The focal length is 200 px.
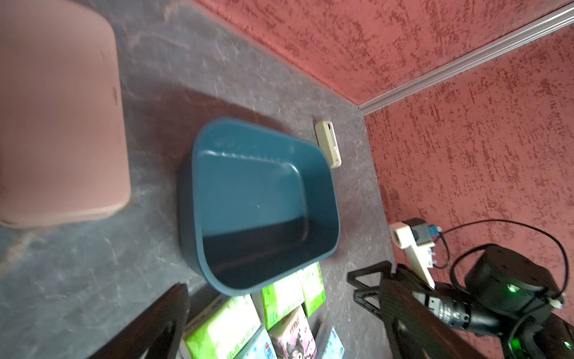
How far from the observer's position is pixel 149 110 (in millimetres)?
216

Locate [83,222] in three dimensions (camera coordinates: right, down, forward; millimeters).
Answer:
(-162, 33, 162)

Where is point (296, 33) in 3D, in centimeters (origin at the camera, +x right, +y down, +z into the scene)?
(2.4, -27.9, 41.7)

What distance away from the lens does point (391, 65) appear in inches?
23.27

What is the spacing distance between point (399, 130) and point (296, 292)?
0.696 meters

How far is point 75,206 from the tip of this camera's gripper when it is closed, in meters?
0.157

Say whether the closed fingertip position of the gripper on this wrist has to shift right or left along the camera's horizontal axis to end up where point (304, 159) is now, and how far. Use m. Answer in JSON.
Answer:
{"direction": "right", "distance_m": 0.034}

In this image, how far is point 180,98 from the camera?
0.801 feet

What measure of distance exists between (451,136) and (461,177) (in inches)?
5.00

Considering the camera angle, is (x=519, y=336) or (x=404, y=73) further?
(x=404, y=73)

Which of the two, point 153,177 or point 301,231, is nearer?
point 153,177

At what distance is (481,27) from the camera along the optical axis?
504mm

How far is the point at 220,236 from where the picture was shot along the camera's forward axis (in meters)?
0.241

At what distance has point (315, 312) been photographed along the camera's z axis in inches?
13.75

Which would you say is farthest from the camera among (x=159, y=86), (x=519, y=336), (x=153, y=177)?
(x=519, y=336)

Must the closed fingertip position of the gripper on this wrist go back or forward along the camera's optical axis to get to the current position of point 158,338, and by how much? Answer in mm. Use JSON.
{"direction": "back", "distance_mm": 21}

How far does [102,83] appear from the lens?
0.166 metres

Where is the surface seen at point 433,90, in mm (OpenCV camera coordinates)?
(504, -278, 680)

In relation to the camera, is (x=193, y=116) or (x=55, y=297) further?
(x=193, y=116)

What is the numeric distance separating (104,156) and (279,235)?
0.229 metres

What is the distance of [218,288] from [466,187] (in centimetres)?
78.4

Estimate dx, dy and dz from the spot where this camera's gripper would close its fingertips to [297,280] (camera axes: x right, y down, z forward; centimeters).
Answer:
(1.8, 8.6, 19.4)

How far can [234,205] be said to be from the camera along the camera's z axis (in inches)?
10.44

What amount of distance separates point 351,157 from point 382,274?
332mm

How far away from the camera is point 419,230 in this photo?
0.298 m

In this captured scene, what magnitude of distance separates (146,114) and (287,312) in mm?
276

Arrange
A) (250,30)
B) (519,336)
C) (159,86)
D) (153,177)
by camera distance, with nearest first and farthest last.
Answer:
(153,177) → (159,86) → (519,336) → (250,30)
